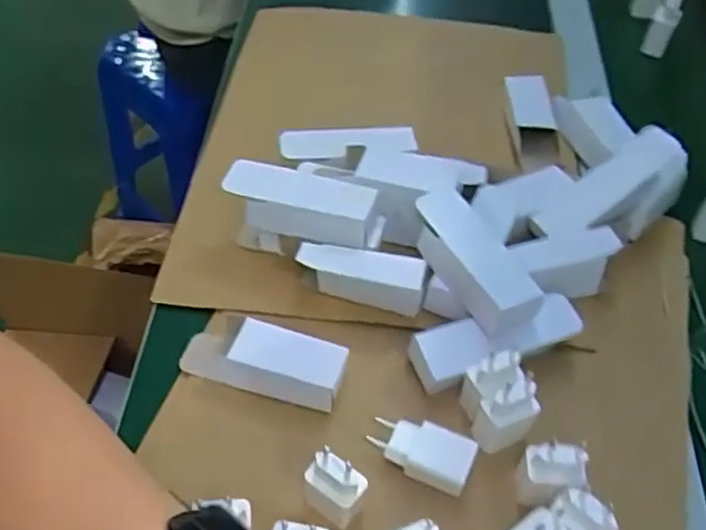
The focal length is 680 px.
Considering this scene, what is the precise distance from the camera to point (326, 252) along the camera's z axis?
584mm

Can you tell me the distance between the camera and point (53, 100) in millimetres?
1610

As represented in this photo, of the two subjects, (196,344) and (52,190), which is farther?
(52,190)

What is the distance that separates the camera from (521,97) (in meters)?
0.772

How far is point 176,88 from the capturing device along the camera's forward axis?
1275mm

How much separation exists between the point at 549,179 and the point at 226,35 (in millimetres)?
687

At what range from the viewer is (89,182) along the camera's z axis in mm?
1692

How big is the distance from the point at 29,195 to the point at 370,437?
4.923ft

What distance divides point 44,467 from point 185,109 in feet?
3.650

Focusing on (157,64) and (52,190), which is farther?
(52,190)

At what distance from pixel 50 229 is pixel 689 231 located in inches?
59.69

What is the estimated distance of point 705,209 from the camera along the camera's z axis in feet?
2.171

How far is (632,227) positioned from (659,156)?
7.0 centimetres

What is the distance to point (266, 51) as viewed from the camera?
37.82 inches

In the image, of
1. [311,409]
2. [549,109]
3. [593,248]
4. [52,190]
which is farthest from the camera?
[52,190]

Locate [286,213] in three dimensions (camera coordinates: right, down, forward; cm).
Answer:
(-5.6, -4.3, 58.7)

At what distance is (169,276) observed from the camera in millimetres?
614

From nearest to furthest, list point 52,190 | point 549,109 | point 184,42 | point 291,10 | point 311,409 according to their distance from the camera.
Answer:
point 311,409 < point 549,109 < point 291,10 < point 184,42 < point 52,190

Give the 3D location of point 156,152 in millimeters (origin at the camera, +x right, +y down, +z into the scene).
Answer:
(-442, -250, 1555)

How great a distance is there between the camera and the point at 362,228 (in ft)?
1.898

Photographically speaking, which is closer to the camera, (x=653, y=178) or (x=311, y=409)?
(x=311, y=409)

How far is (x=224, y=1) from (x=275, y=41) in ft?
1.003

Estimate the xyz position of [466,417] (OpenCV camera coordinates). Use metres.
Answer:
(0.089, 0.120, 0.524)
